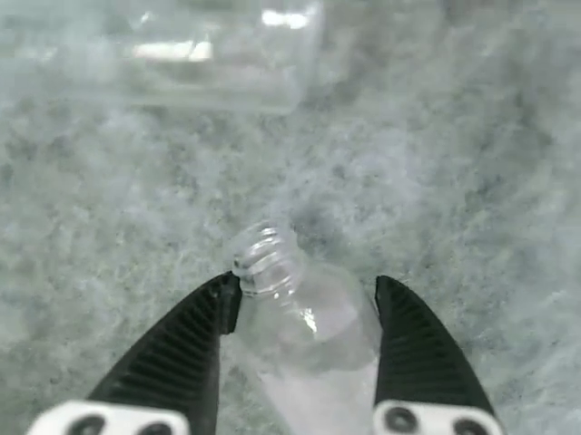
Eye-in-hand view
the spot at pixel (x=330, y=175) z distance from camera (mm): 124
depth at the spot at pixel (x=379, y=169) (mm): 126
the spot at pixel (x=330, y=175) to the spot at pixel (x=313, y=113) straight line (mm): 19
